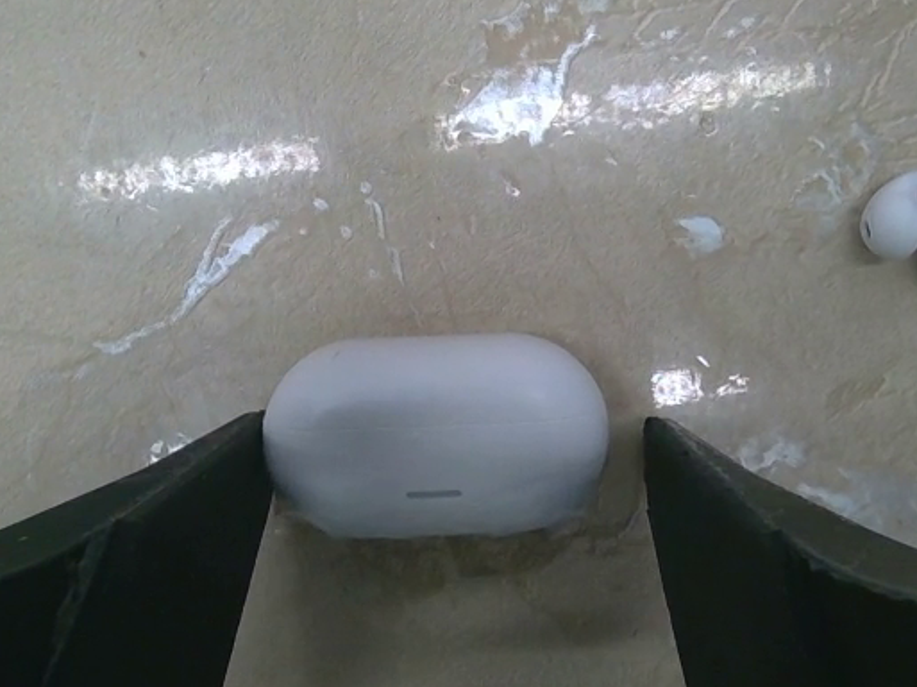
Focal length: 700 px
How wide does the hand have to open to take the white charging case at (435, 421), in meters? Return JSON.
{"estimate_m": 0.038}

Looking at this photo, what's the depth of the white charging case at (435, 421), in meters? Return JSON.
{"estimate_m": 0.128}

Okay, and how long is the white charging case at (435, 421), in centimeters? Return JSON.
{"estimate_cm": 6.6}

